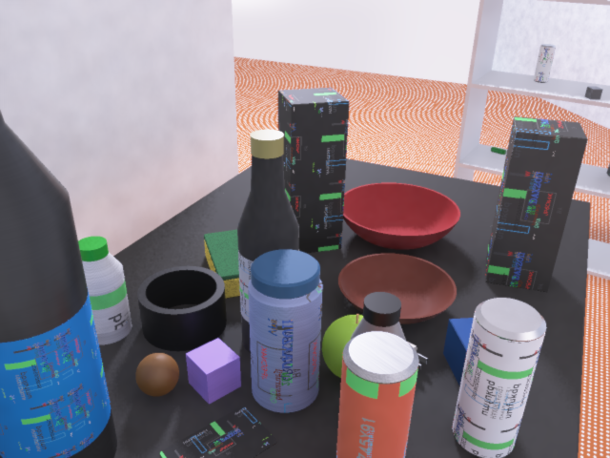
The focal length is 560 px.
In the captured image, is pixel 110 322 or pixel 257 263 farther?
pixel 110 322

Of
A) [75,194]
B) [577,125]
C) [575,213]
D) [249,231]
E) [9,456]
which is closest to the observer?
[9,456]

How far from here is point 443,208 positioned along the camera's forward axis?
832 mm

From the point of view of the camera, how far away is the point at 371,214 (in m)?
0.86

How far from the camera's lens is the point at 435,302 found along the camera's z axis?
0.66 metres

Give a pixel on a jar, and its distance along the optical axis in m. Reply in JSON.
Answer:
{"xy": [285, 329], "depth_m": 0.467}

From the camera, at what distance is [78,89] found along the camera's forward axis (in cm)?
78.5

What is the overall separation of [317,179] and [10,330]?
439mm

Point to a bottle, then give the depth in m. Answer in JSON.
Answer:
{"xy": [106, 290], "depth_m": 0.572}

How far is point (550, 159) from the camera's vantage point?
0.63 metres

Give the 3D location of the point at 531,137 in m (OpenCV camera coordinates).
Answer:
(0.250, -0.101, 0.623)

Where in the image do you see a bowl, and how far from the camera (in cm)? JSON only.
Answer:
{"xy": [400, 281], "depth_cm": 70.6}

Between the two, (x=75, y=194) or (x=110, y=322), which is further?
(x=75, y=194)

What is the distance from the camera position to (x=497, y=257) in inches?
27.48

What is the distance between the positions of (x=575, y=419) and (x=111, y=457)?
413 millimetres

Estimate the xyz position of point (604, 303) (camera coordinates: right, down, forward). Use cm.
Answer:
(104.8, 26.2, 196.9)

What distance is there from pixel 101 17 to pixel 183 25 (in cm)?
19.2

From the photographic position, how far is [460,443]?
483 millimetres

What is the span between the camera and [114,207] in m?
0.90

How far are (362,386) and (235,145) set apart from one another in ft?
2.94
